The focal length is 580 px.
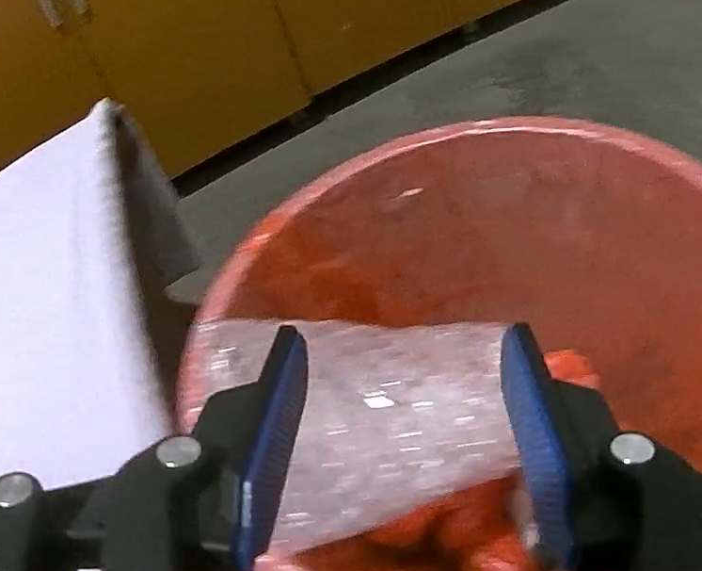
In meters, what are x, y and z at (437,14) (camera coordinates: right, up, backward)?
(0.187, 0.601, -1.181)

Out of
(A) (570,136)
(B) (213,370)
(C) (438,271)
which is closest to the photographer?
(B) (213,370)

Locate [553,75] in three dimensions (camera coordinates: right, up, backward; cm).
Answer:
(42.8, 43.8, -111.3)

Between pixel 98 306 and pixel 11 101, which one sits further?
pixel 11 101

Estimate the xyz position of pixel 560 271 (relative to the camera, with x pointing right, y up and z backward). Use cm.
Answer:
(12.9, 0.6, -34.3)

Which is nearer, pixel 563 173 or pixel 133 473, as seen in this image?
pixel 133 473

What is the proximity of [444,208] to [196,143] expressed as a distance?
37.17 inches

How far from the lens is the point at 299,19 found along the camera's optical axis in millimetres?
1074

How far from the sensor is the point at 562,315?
36.0 cm

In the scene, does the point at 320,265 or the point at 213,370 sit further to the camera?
the point at 320,265

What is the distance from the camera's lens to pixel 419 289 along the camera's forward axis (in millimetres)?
362

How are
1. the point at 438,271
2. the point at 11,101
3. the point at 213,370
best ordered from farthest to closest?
the point at 11,101
the point at 438,271
the point at 213,370

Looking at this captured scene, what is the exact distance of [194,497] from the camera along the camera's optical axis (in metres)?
0.08

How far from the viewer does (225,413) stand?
9.4cm

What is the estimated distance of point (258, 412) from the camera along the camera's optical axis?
0.09m

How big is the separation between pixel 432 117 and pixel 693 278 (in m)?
0.94

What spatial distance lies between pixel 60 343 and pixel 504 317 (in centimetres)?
27.8

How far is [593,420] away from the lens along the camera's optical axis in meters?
0.09

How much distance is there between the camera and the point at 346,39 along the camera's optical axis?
1.14 m

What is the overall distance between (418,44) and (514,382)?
4.086 feet

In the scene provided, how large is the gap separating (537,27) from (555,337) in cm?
114.2

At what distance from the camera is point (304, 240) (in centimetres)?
30.9

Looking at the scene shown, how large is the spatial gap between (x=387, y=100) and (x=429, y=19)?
210 millimetres
